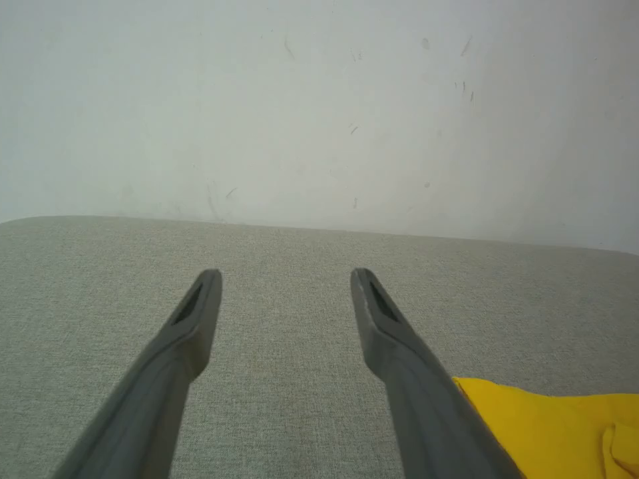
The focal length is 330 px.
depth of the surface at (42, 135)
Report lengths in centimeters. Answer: 50.2 cm
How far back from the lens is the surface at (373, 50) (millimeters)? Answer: 490 mm
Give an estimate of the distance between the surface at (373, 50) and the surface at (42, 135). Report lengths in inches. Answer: 21.7 in
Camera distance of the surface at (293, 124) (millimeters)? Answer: 536 mm
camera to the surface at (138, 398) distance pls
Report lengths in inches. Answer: 2.4 in
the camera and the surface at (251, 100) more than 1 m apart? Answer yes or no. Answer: no
